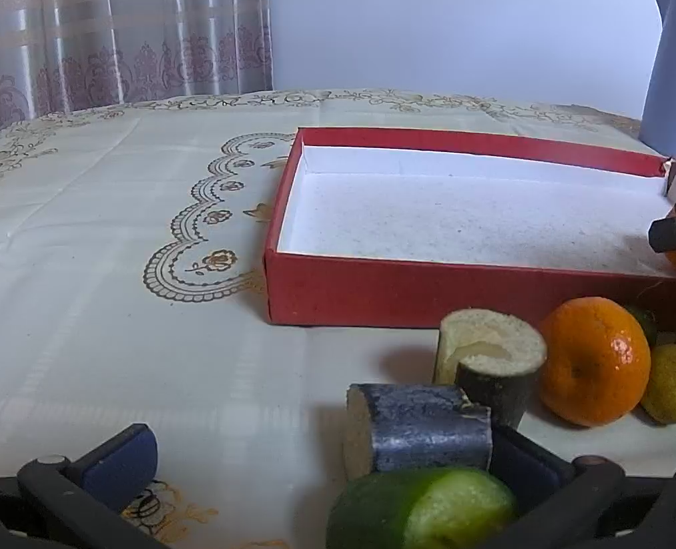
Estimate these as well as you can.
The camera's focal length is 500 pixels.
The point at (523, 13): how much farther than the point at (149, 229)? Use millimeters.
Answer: about 705 mm
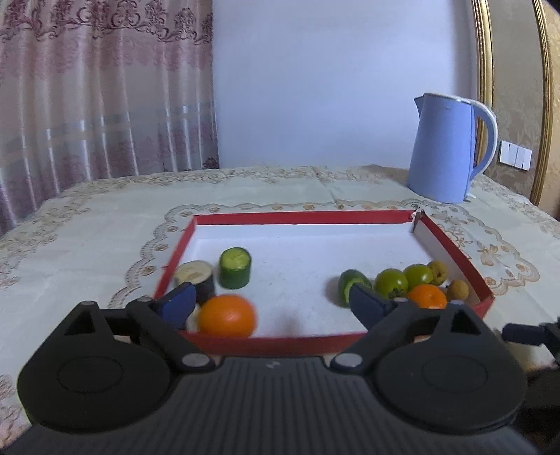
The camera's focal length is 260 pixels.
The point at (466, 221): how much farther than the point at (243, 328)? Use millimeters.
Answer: about 209 mm
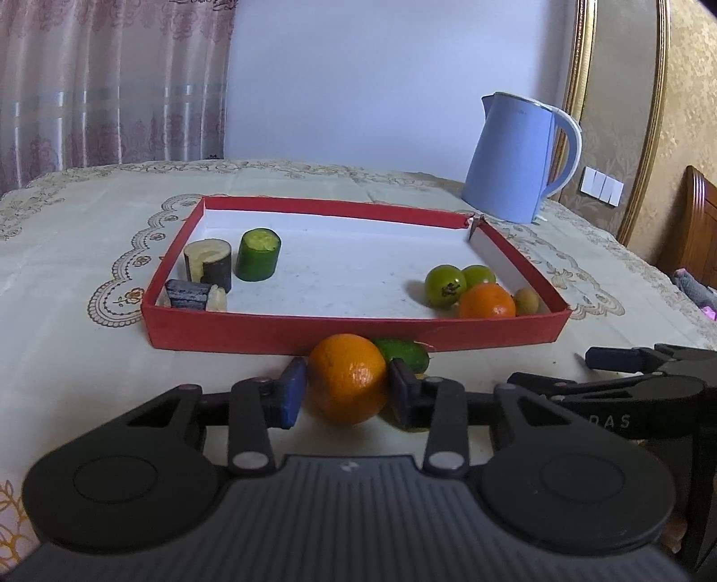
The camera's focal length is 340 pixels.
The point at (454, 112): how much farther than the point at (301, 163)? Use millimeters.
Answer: about 373 mm
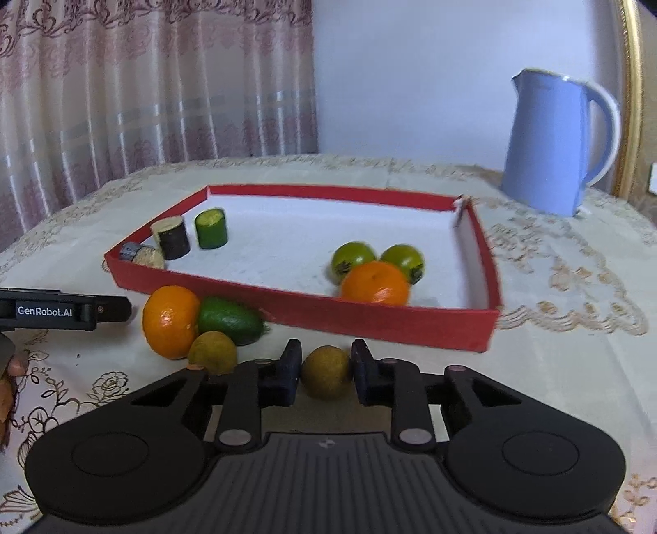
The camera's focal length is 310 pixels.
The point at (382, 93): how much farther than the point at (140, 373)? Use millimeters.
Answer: about 876 mm
